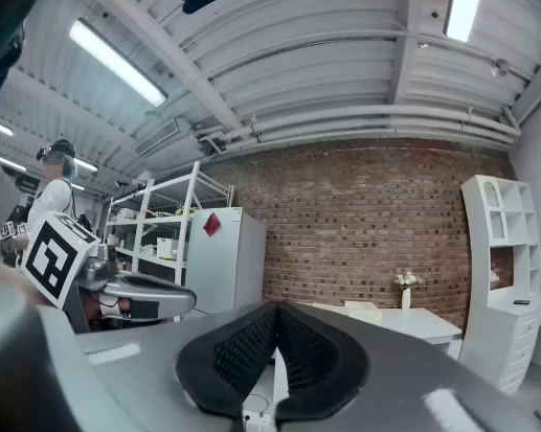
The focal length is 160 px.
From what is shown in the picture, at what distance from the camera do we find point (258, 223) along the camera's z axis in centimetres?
143.7

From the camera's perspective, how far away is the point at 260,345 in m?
0.076

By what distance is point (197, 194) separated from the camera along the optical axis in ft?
6.345

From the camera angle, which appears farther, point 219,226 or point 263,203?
point 263,203

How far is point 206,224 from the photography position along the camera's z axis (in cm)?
118.9

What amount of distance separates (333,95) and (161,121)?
2.237 metres

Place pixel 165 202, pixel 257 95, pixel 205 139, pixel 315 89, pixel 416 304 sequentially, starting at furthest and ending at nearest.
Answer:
pixel 165 202 > pixel 205 139 > pixel 257 95 > pixel 315 89 > pixel 416 304

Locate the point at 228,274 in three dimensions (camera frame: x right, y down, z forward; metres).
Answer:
(-0.301, 0.411, 1.060)

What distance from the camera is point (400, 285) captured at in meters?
0.983

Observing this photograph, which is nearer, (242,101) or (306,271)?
(306,271)

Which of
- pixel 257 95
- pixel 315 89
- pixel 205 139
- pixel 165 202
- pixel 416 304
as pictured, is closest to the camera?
pixel 416 304

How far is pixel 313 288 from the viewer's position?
135.1cm

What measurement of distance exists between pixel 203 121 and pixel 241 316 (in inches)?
96.39

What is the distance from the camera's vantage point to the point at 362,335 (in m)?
0.056

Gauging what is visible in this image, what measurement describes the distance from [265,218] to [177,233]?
1.330 metres

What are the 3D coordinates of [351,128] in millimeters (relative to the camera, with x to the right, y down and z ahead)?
(816, -928, 1422)

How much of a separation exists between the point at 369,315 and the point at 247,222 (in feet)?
3.761

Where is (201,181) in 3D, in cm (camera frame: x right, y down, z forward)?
(-72.5, -36.8, 159.8)

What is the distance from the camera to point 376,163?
4.589 ft

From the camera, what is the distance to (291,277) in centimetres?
145.7

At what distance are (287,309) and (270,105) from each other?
2.090 meters

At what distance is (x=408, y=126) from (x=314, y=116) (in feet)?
3.310

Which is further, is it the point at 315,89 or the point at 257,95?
the point at 257,95
